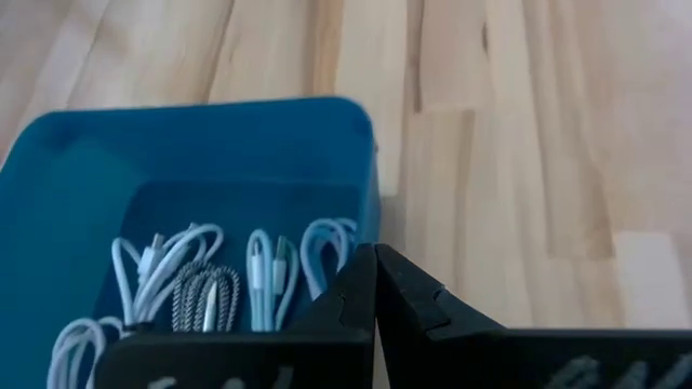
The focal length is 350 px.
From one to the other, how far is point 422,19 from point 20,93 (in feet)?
1.165

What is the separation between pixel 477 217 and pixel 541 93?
7.9 cm

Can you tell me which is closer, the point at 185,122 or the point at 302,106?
the point at 302,106

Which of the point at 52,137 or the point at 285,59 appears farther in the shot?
the point at 285,59

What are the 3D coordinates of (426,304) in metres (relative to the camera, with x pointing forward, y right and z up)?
(0.067, 0.016, -0.021)

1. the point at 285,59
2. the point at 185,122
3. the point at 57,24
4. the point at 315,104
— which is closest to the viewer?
the point at 315,104

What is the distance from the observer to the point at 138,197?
0.732 feet

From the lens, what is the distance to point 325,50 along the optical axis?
0.782 feet

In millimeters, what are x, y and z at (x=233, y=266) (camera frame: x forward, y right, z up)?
(193, -61, -38)

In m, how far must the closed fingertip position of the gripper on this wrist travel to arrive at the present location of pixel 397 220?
0.078

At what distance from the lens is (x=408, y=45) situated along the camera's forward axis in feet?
0.730

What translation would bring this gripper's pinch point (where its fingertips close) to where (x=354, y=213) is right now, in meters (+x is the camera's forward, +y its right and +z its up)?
(0.078, -0.005, 0.010)

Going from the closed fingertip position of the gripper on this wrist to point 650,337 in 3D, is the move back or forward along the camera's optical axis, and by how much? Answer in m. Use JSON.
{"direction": "back", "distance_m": 0.074}

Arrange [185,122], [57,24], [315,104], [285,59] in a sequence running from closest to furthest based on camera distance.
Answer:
[315,104] < [185,122] < [285,59] < [57,24]

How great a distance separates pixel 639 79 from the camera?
178 mm

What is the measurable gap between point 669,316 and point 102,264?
0.288m

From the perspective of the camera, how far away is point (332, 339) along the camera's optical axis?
1.37 inches

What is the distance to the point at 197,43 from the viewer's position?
0.903ft

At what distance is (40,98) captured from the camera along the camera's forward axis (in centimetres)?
30.2

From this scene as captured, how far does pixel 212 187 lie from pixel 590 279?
0.203 m

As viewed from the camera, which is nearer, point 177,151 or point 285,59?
point 177,151

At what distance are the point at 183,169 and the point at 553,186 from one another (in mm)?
203

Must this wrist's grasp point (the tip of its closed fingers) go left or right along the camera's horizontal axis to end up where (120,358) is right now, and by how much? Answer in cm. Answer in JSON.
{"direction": "left", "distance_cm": 3.3}

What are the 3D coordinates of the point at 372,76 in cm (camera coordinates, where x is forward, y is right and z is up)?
(22.1, 1.9, 7.7)

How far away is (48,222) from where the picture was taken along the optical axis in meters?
0.184

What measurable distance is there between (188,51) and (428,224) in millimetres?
231

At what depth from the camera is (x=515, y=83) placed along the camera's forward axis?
0.195m
